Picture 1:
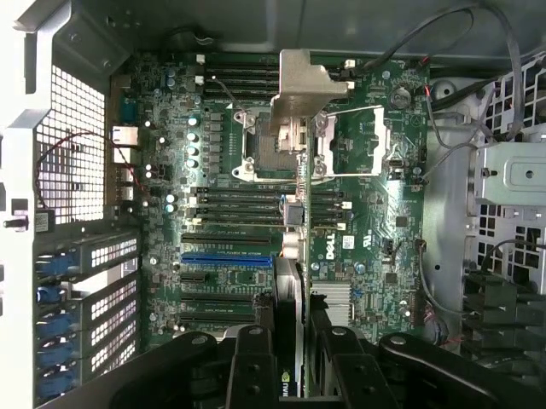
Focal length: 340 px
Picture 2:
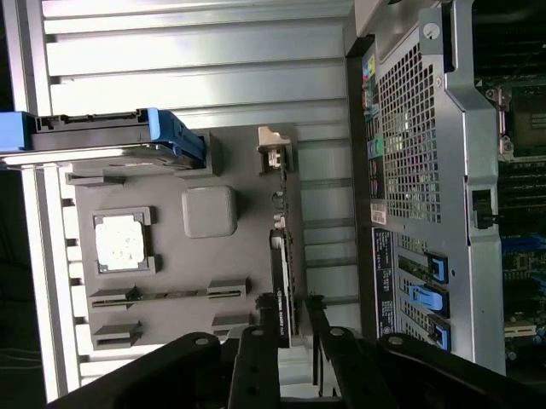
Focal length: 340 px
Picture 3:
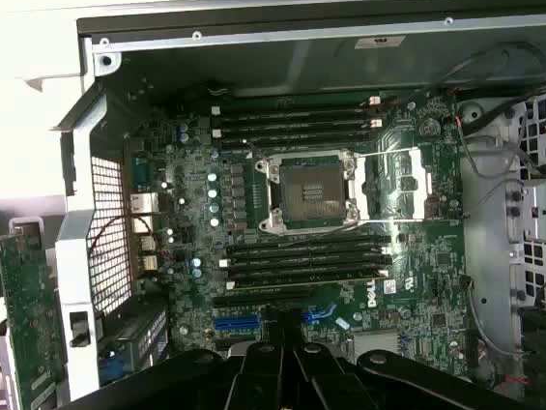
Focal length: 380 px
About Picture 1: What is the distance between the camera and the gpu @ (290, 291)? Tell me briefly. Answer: Close to 0.142 metres.
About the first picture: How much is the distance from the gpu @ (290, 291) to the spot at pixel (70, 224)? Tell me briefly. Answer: approx 0.187 metres
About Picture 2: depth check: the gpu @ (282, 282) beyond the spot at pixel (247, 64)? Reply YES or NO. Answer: NO
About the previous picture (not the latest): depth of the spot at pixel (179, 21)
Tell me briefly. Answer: Maybe 0.322 metres.
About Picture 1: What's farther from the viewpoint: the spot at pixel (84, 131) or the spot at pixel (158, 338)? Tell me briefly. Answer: I'd go with the spot at pixel (158, 338).
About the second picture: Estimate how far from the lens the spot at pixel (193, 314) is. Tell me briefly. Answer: The camera is 0.330 metres from the spot at pixel (193, 314).
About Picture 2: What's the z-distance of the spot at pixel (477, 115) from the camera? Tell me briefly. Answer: Maybe 0.163 metres.
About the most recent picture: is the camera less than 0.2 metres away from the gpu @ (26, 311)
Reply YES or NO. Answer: NO
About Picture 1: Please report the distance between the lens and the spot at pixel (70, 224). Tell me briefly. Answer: The spot at pixel (70, 224) sits about 0.244 metres away.
